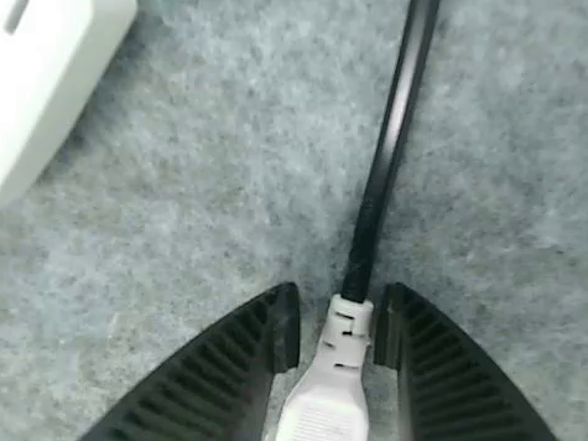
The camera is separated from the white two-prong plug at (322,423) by 12 cm.
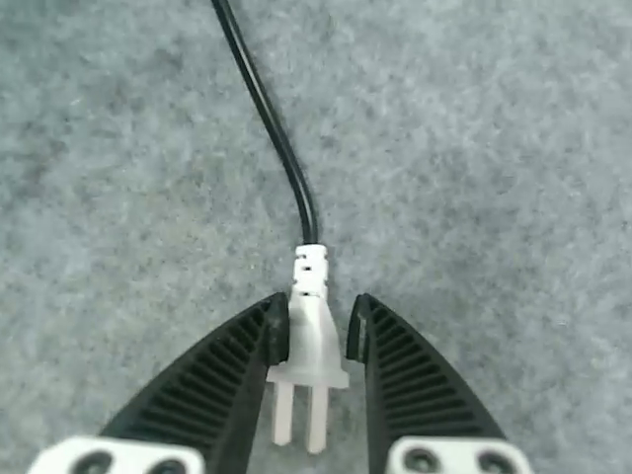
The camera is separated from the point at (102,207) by 12 cm.
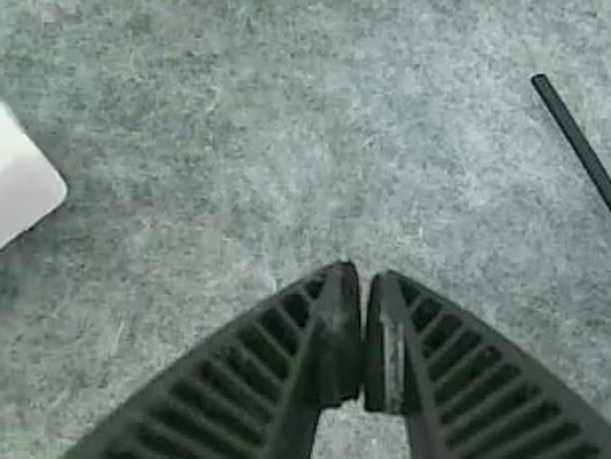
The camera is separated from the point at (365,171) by 22 cm.
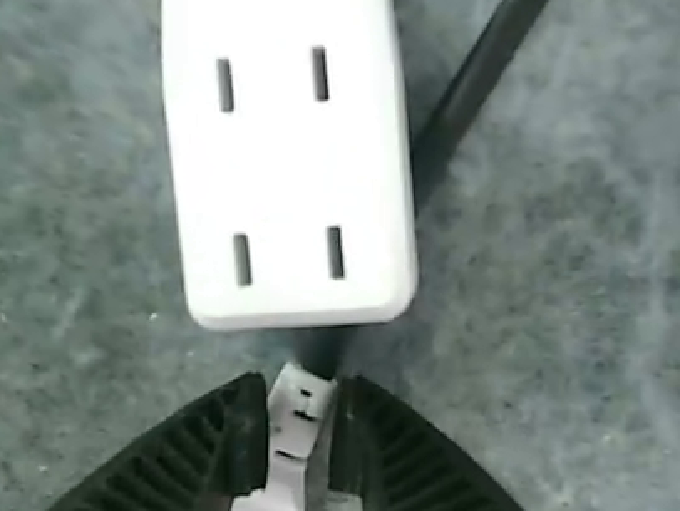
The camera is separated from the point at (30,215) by 12 cm.
